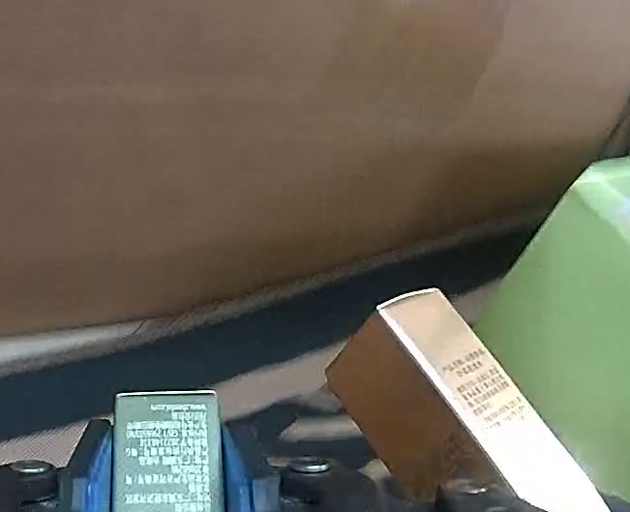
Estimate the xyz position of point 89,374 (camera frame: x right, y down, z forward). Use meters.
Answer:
(-0.076, 0.041, 0.234)

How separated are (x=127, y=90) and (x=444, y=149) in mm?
171

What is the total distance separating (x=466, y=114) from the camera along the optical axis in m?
0.336

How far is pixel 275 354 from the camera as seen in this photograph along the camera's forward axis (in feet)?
0.903

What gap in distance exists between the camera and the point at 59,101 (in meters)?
0.219

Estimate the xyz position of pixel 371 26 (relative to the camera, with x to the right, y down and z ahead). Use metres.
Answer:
(0.024, -0.087, 0.266)

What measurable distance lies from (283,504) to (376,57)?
0.692 feet

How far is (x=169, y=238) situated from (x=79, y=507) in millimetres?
200

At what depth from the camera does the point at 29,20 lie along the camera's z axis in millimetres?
194

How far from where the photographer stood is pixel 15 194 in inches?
9.29

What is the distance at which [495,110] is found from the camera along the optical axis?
346 mm

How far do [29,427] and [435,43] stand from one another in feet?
0.710

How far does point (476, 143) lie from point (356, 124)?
8.5 cm

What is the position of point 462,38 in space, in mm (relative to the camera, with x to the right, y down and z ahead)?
(66, -93, 298)

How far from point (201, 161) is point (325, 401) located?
0.336 ft

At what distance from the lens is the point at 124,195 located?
0.263 m

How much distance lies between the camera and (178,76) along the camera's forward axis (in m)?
0.238

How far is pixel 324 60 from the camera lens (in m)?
0.266
